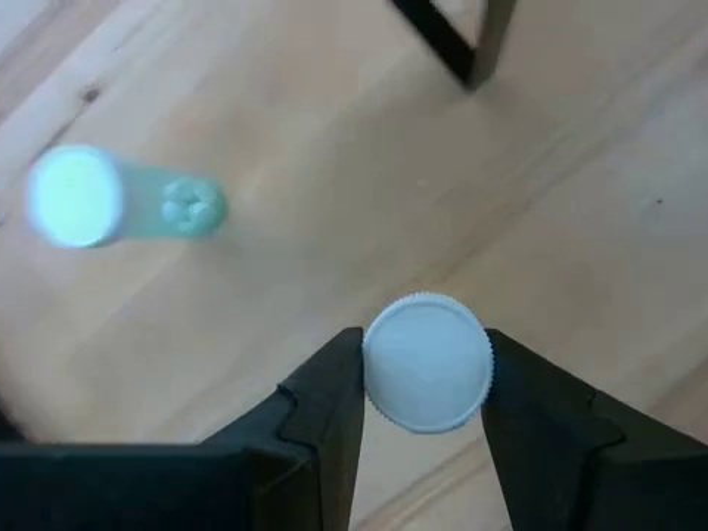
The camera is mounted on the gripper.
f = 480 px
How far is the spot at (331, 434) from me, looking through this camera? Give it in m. 0.063
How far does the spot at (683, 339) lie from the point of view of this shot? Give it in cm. 15.5
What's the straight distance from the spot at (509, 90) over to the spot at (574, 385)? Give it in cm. 11.9
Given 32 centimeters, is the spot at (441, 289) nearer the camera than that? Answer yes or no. yes
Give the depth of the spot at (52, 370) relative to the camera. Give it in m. 0.204
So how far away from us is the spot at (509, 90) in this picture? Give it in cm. 16.1
